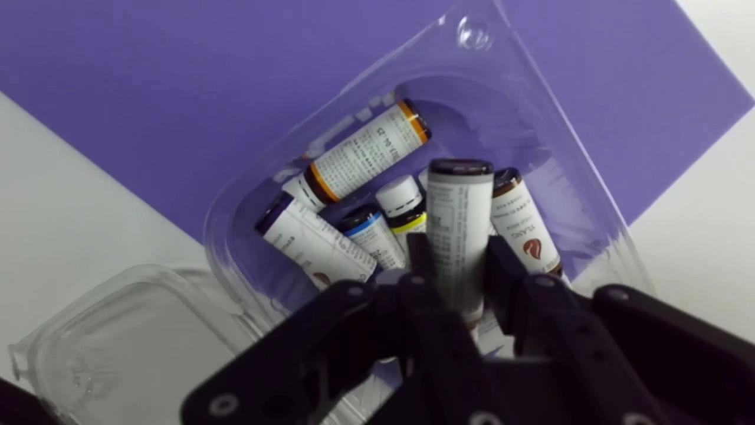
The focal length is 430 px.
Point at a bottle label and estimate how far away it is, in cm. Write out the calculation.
Location: (302, 236)
Endpoints: (305, 271), (337, 230)
Size in pixels = sqrt((337 - 305)**2 + (271 - 230)**2) = 52 px
True size ~ 2.5 cm
Distance from the camera = focal length * true size / size in pixels = 430 * 2.5 / 52 = 20.7 cm
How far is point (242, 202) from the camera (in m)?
0.238
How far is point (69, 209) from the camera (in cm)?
23.6
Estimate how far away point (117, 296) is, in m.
0.249
